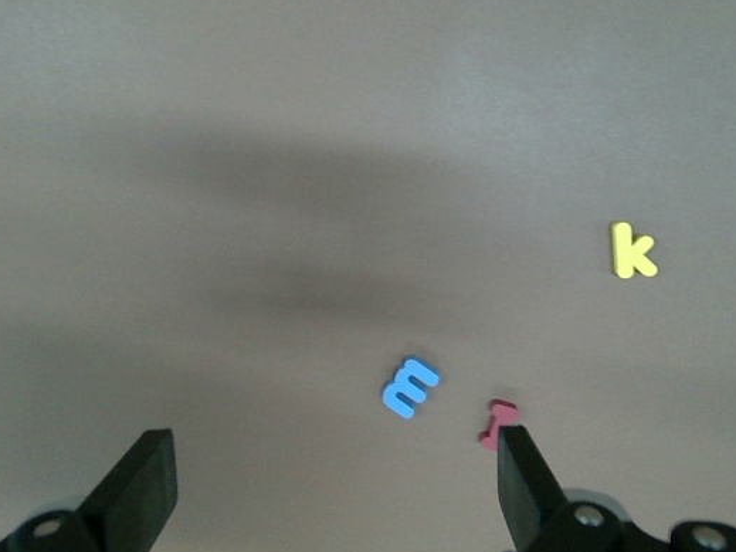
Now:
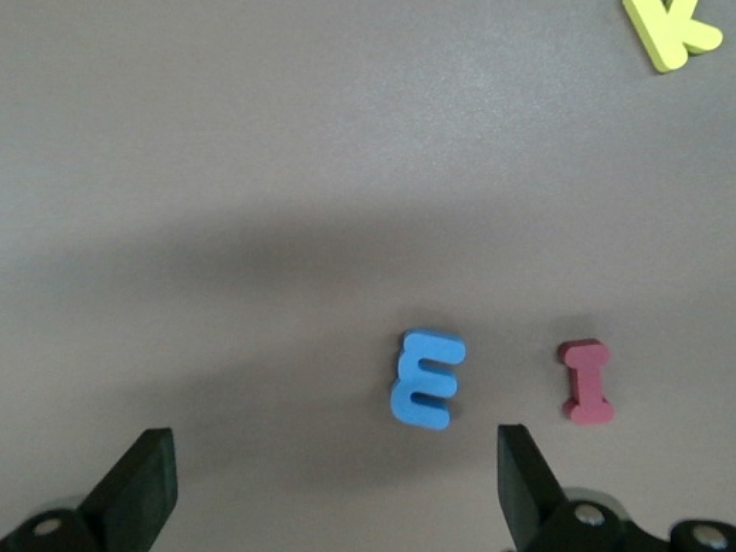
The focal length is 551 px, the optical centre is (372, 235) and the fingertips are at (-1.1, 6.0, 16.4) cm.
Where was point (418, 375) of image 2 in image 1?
[405, 383]
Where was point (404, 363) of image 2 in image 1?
[401, 374]
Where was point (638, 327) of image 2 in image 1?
[542, 407]
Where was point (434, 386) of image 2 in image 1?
[412, 393]
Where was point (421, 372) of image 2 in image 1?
[408, 382]
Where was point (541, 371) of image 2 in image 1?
[476, 409]
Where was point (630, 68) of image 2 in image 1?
[599, 264]
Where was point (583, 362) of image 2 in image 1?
[502, 415]
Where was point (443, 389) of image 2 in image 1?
[416, 396]
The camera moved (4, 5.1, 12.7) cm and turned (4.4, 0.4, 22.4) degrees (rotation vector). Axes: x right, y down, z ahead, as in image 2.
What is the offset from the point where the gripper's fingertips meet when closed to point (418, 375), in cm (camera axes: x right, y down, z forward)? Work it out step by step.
In image 1: (405, 383)
Lens distortion: small
Corrected for the turn = (405, 383) rotated by (-4.4, -0.4, -22.4) degrees = (465, 404)
Shift in x = 465 - 418 = 47 px
Pixels from centre = 465 - 372 = 93 px
Depth = (focal length * move right - pixels from centre * move ahead) / shift = (551 * 4 - 93 * 12.7) / 47 = (2204 - 1181.1) / 47 = 1022.9 / 47 = 21.8 cm
Right of the camera = (x - centre x) * depth / focal length = (418 - 372) * 21.8 / 551 = 1.8 cm
Down from the camera = (y - centre y) * depth / focal length = (375 - 235) * 21.8 / 551 = 5.5 cm
From the fingertips = (right, down, depth) - fingertips = (1.8, 5.5, 21.8) - (-1.1, 6.0, 16.4) = (2.9, -0.5, 5.4) cm
If I closed now, would that point be between the fingertips? no
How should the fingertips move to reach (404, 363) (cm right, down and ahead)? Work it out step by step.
In image 1: (401, 374)
Lens distortion: small
Corrected for the turn = (401, 374) rotated by (-4.4, -0.4, -22.4) degrees = (458, 397)
Shift in x = 458 - 404 = 54 px
Pixels from centre = 458 - 372 = 86 px
Depth = (focal length * move right - pixels from centre * move ahead) / shift = (551 * 4 - 86 * 12.7) / 54 = (2204 - 1092.2) / 54 = 1111.8 / 54 = 20.6 cm
Right of the camera = (x - centre x) * depth / focal length = (404 - 372) * 20.6 / 551 = 1.2 cm
Down from the camera = (y - centre y) * depth / focal length = (363 - 235) * 20.6 / 551 = 4.8 cm
From the fingertips = (right, down, depth) - fingertips = (1.2, 4.8, 20.6) - (-1.1, 6.0, 16.4) = (2.3, -1.2, 4.2) cm
If I closed now, would that point be between the fingertips? no
